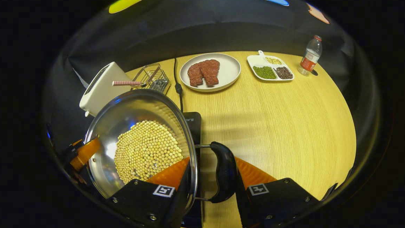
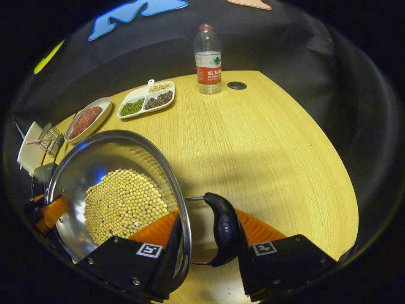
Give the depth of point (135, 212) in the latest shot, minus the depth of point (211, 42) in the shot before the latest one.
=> -223 millimetres.
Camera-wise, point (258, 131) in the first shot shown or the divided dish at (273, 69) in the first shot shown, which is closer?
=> Point (258, 131) in the first shot shown.
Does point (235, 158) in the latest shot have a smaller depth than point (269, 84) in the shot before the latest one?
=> Yep.
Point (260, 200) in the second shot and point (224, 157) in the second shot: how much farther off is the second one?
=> Roughly 47 millimetres.
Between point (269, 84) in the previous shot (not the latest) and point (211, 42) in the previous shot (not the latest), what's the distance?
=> Roughly 308 millimetres.
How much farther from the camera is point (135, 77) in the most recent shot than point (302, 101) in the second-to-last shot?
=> 135 millimetres.
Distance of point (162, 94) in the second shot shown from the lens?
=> Roughly 328 millimetres.
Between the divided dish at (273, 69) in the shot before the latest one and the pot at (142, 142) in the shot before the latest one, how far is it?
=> Roughly 449 millimetres.
